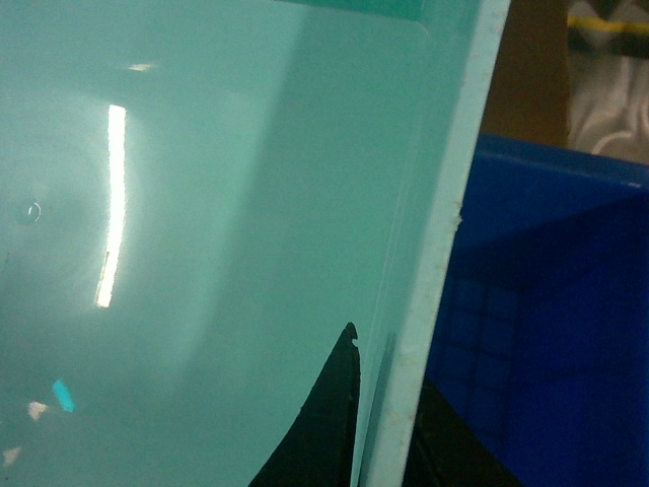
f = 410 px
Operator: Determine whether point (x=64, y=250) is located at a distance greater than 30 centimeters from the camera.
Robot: no
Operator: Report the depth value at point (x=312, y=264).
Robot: About 14.2 centimeters from the camera.
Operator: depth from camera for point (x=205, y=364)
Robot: The camera is 14.5 centimeters from point (x=205, y=364).
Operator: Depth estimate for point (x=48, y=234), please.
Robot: 15.2 centimeters or so.
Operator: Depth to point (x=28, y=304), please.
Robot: I'd estimate 14.8 centimeters.
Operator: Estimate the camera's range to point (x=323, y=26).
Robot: 14.8 centimeters.
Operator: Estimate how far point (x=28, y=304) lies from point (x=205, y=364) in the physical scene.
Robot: About 6.9 centimeters.
